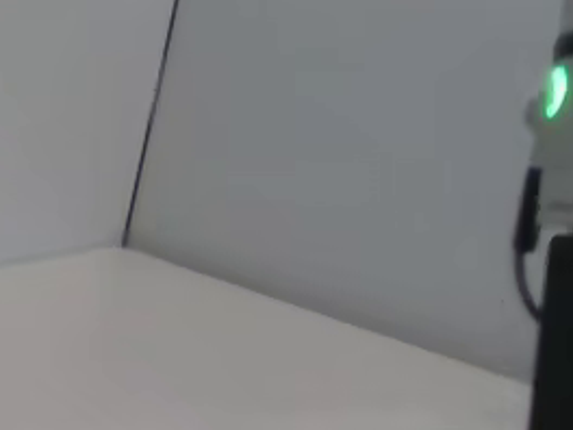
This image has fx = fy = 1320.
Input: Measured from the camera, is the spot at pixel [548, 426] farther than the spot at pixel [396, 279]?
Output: No.
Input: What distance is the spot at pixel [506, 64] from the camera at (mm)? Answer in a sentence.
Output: The camera's distance to the spot at pixel [506, 64] comes out to 995 mm.
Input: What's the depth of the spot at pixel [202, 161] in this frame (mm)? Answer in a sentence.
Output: The spot at pixel [202, 161] appears at a camera distance of 1049 mm.
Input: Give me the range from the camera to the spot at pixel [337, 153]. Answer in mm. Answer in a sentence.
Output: The spot at pixel [337, 153] lies at roughly 1027 mm from the camera.
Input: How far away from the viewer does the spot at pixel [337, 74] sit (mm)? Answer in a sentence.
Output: The spot at pixel [337, 74] is at a depth of 1019 mm.
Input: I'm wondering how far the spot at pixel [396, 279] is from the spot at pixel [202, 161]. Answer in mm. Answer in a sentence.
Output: The estimated distance from the spot at pixel [396, 279] to the spot at pixel [202, 161] is 176 mm.
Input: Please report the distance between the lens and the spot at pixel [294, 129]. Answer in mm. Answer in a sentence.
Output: In this image, the depth of the spot at pixel [294, 129] is roughly 1031 mm.
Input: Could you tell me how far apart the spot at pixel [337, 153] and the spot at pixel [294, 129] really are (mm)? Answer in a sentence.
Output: The distance separating the spot at pixel [337, 153] and the spot at pixel [294, 129] is roughly 38 mm.
